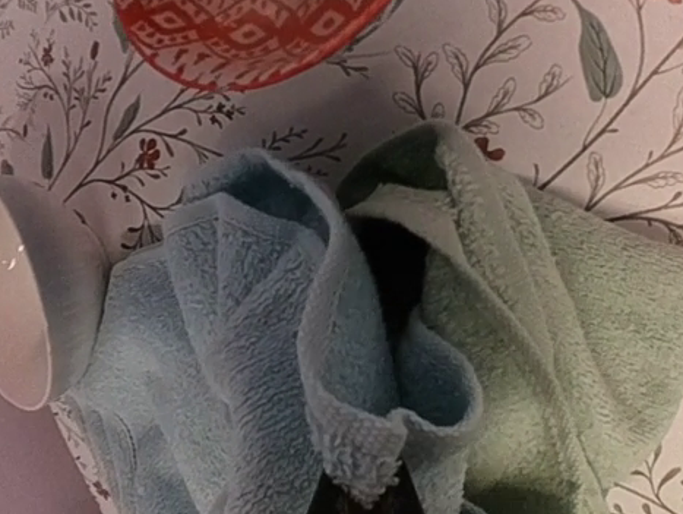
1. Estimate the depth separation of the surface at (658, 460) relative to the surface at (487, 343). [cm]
4.7 cm
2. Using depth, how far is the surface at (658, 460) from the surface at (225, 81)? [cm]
20.4 cm
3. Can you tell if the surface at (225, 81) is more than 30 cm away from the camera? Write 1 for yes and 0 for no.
0
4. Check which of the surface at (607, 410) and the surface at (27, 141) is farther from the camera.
The surface at (27, 141)
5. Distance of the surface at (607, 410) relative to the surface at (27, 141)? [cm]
32.7 cm
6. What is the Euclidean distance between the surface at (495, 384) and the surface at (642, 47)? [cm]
11.5 cm
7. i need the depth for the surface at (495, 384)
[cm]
10.9 cm
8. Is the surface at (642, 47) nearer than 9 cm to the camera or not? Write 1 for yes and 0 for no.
0
